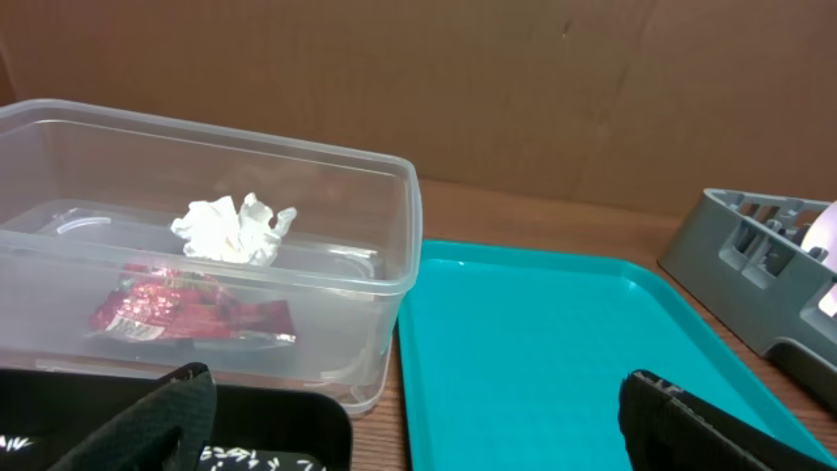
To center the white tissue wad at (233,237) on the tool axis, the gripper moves 5.6 inches left and 2.8 inches down.
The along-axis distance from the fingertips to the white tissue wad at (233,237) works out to 8.7 inches.
